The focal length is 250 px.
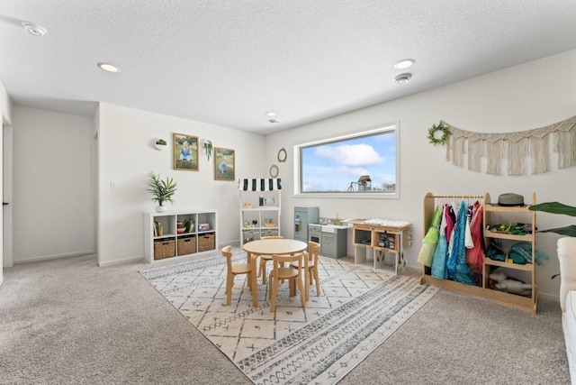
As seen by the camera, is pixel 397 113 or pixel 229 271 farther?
pixel 397 113

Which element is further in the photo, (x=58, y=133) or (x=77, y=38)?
(x=58, y=133)

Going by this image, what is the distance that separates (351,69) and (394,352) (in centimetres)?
269

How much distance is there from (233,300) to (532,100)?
3.78m

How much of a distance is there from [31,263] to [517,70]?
7055mm

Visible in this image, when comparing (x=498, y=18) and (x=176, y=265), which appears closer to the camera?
(x=498, y=18)

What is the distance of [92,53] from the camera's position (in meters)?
2.48

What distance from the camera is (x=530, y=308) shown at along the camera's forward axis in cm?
233

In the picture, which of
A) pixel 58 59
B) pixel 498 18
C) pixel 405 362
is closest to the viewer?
pixel 405 362

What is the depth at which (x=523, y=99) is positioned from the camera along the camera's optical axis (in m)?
2.74

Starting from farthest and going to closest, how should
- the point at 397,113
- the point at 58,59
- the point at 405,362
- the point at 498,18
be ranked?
the point at 397,113 > the point at 58,59 > the point at 498,18 > the point at 405,362

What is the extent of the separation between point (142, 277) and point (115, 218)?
125cm

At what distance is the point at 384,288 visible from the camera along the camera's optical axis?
2.93 meters

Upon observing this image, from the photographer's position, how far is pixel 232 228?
17.7ft

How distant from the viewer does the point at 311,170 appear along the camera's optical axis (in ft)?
17.1

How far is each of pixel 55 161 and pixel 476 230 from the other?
6217 millimetres

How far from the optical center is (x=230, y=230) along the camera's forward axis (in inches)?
211

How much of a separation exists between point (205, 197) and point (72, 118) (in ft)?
8.57

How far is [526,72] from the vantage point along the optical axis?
2.72 meters

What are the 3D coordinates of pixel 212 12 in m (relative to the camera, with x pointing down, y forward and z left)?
(-1.37, 1.93, 0.57)

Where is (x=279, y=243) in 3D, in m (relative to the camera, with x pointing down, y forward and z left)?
(0.59, 2.92, 0.10)

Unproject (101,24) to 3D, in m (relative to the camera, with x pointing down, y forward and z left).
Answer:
(-1.36, 2.06, 1.52)

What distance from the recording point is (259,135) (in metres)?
5.93
